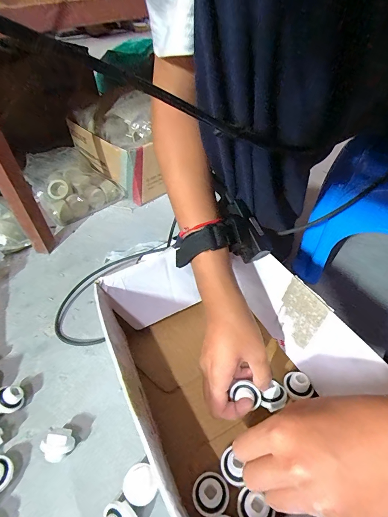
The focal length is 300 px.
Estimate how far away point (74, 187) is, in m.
0.643
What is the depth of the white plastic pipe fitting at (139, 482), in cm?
29.5
